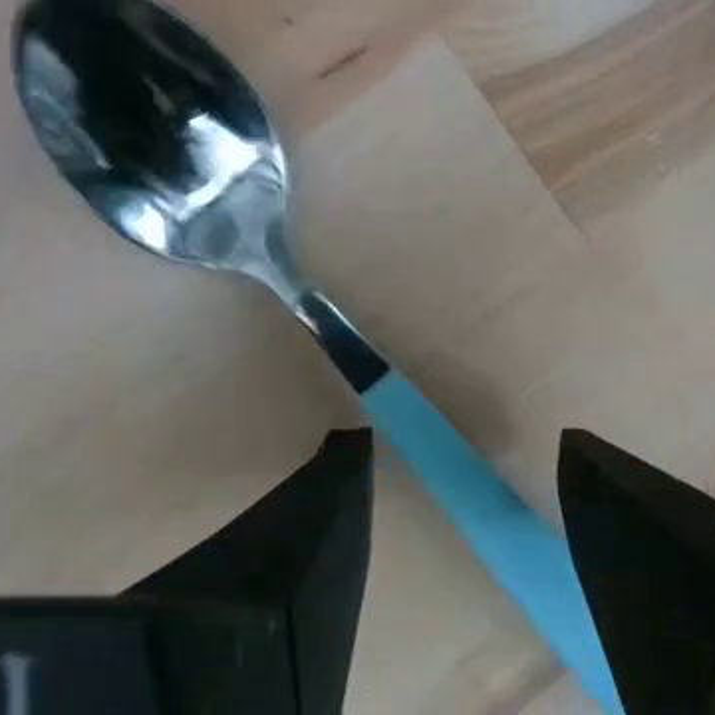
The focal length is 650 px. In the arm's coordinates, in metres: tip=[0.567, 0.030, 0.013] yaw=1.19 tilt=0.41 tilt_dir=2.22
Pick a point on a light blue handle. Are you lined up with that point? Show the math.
Light blue handle: at (517, 545)
Going straight down, the gripper lands at: (479, 460)
Gap right in the picture ≈ 0.007 m
Gap up in the picture ≈ -0.015 m
Picture right, in the arm's axes = (cos(yaw), sin(yaw)) = (cos(1.19), sin(1.19)) = (0.372, 0.928)
Picture up, in the arm's axes = (-sin(yaw), cos(yaw)) = (-0.928, 0.372)
Move = gap right × picture right + gap up × picture up = 0.007 × (0.372, 0.928) + (-0.015) × (-0.928, 0.372) = (0.017, 0.001) m
New position = tip + move = (0.567, 0.030) + (0.017, 0.001) = (0.584, 0.031) m
Distance to move = √(0.017² + 0.001²) = 0.017 m
Lined up (within 0.02 m)? 0.017 < 0.02, so yes
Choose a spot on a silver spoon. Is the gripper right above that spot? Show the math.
Silver spoon: at (155, 136)
Going straight down, the gripper lands at: (479, 460)
Gap right in the picture ≈ -0.051 m
Gap up in the picture ≈ 0.050 m
Picture right, in the arm's axes = (cos(yaw), sin(yaw)) = (cos(1.19), sin(1.19)) = (0.372, 0.928)
Picture up, in the arm's axes = (-sin(yaw), cos(yaw)) = (-0.928, 0.372)
Move = gap right × picture right + gap up × picture up = -0.051 × (0.372, 0.928) + 0.050 × (-0.928, 0.372) = (-0.065, -0.029) m
New position = tip + move = (0.567, 0.030) + (-0.065, -0.029) = (0.502, 0.001) m
Distance to move = √((-0.065)² + (-0.029)²) = 0.071 m
Lined up (within 0.02 m)? 0.071 ≥ 0.02, so no
